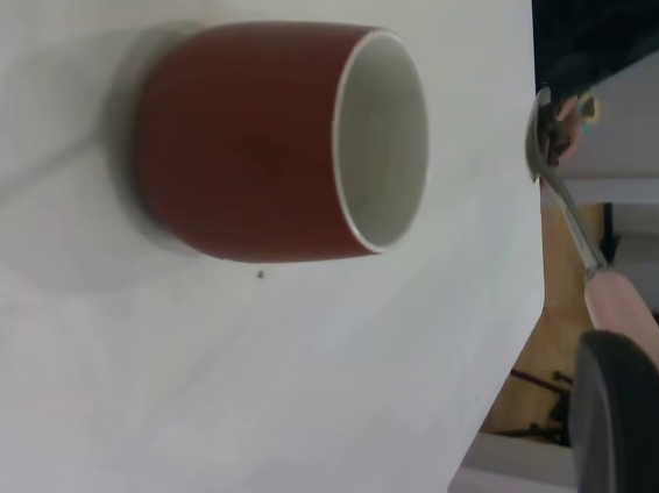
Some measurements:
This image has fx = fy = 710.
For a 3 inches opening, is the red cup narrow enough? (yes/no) No.
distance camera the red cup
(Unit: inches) 8.9
